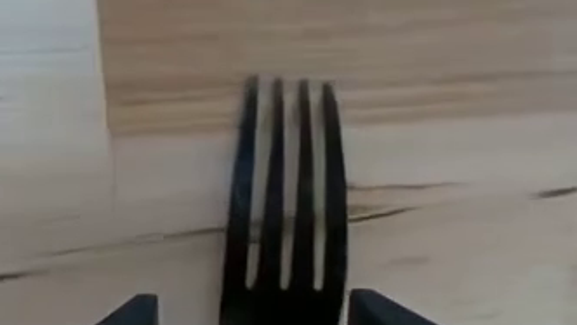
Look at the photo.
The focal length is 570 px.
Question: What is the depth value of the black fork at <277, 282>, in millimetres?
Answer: Along the camera's viewing axis, the black fork at <277, 282> is 115 mm out.

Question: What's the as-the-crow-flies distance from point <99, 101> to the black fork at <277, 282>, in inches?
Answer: The distance separating point <99, 101> and the black fork at <277, 282> is roughly 2.0 in.

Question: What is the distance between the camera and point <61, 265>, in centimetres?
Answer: In this image, the depth of point <61, 265> is roughly 10.5 cm.

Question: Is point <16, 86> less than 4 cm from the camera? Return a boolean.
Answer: False

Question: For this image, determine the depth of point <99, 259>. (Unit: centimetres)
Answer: The distance between the lens and point <99, 259> is 10.7 cm.

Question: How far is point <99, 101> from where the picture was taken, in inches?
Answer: The z-distance from the camera to point <99, 101> is 4.0 in.

